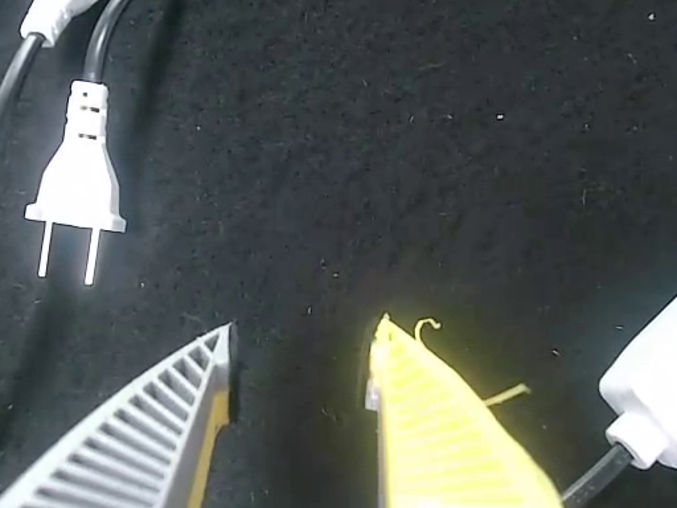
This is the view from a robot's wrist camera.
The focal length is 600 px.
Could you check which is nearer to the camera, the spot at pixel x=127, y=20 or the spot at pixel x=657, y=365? The spot at pixel x=657, y=365.
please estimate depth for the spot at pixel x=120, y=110 0.174 m.
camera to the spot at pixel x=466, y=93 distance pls 0.184 m.
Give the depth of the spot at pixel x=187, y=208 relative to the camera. 0.167 m.
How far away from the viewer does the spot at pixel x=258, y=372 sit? 0.156 m.
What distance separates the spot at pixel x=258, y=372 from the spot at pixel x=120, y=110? 0.087 m.
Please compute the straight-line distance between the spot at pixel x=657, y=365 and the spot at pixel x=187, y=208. 0.125 m.
